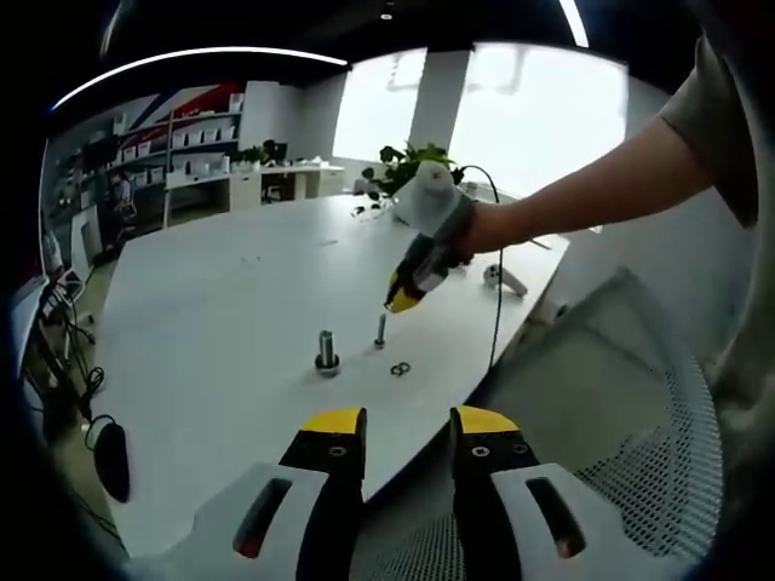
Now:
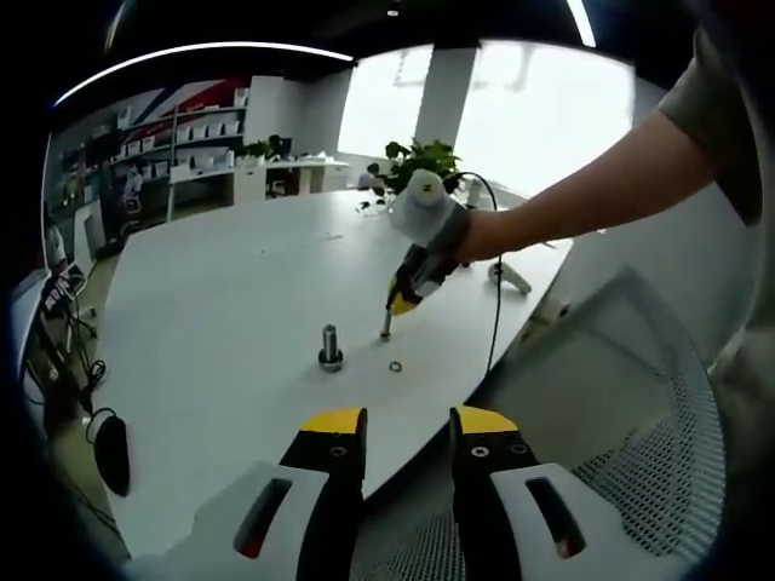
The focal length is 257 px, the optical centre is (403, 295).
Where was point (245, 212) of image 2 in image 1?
[241, 218]
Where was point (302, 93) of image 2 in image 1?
[296, 98]
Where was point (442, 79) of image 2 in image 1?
[436, 82]
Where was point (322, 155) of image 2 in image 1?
[317, 160]
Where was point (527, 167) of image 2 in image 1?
[521, 169]
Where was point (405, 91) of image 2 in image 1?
[398, 94]
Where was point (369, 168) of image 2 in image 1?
[364, 173]
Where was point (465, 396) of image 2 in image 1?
[465, 396]
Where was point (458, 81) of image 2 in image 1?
[452, 84]
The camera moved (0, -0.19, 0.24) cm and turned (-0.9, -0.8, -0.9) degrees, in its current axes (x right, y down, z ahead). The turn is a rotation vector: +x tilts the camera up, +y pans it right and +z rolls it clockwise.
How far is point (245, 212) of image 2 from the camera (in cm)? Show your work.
In image 1: (241, 218)
Lens distortion: too large to triangulate
Depth by eye ≈ 87.8 cm
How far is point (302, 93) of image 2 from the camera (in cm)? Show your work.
In image 1: (296, 98)
Lens distortion: too large to triangulate
Depth by eye ≈ 380.4 cm
